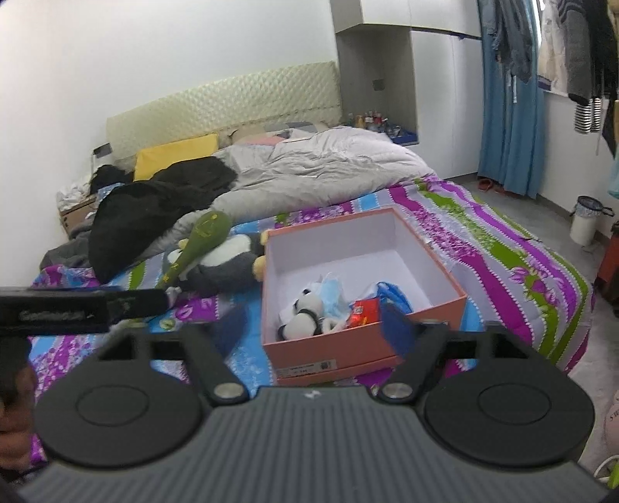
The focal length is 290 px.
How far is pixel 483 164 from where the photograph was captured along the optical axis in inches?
85.03

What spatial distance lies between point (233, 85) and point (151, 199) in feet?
4.56

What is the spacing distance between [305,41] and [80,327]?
229.6 cm

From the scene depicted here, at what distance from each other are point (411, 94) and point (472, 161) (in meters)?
0.85

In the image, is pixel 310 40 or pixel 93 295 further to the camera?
pixel 310 40

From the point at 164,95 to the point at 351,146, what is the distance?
4.871 ft

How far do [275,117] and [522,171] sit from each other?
197.0cm

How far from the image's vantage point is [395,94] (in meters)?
1.99

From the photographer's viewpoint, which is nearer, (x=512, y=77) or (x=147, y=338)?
(x=147, y=338)

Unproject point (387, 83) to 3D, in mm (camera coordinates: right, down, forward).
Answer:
(587, -1252, 2011)

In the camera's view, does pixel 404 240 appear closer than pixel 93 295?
No

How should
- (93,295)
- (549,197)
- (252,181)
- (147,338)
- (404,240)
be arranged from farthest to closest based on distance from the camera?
(549,197), (252,181), (404,240), (93,295), (147,338)

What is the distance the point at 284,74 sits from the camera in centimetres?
185.4

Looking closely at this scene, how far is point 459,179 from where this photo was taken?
2.23 m

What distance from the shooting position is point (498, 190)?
6.752 ft

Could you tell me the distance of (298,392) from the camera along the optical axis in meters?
0.06

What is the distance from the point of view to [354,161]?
3.826 ft

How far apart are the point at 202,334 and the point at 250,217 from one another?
2.698 feet

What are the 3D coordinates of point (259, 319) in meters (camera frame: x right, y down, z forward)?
(-0.114, 0.166, 0.574)

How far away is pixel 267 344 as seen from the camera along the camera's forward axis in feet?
1.20

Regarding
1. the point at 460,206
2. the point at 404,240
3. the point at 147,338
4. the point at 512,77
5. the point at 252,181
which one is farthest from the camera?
the point at 512,77

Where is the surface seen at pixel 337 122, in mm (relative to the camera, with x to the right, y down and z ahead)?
(185, -915, 2106)

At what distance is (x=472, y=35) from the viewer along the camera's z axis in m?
1.56
